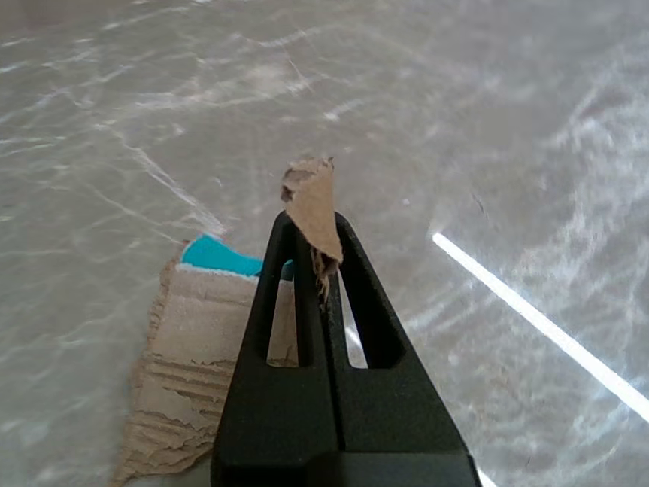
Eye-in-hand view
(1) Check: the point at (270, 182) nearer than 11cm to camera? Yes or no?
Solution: no
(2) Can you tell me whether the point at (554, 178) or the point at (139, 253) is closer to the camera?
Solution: point at (139, 253)
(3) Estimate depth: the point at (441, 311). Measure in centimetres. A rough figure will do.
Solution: 21
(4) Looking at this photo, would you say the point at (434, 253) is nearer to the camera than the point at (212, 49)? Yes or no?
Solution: yes
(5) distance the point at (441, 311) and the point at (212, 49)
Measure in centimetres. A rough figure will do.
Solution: 27
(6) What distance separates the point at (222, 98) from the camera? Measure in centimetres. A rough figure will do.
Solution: 32
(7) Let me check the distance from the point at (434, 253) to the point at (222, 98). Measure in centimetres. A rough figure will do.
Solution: 18
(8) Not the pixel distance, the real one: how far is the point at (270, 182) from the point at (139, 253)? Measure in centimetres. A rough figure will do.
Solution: 8
